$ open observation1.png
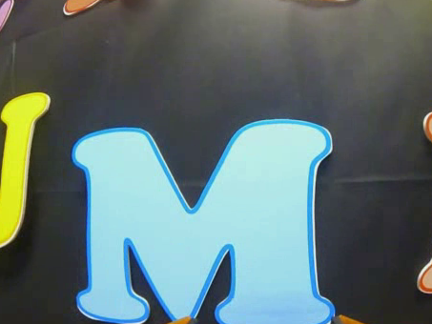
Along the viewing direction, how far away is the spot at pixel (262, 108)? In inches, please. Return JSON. {"result_in": 14.4}
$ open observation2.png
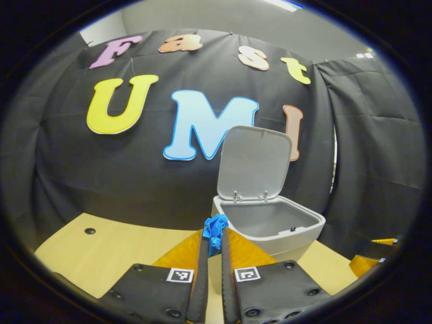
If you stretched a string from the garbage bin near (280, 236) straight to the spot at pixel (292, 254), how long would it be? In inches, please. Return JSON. {"result_in": 3.5}
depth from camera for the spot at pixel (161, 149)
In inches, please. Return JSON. {"result_in": 21.4}
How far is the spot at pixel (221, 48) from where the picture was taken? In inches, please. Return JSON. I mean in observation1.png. {"result_in": 15.6}
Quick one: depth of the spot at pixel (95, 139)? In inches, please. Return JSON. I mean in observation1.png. {"result_in": 15.3}
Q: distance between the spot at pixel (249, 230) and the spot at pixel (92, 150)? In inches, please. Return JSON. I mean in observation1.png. {"result_in": 9.3}
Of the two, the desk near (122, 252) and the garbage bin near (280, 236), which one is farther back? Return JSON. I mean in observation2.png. {"result": "desk"}
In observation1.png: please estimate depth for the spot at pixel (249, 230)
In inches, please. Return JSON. {"result_in": 12.9}
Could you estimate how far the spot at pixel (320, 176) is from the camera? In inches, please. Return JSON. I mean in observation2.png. {"result_in": 30.0}
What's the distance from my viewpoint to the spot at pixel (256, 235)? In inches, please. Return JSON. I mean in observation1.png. {"result_in": 12.8}
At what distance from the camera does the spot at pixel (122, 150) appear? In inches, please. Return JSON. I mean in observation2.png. {"result_in": 19.7}
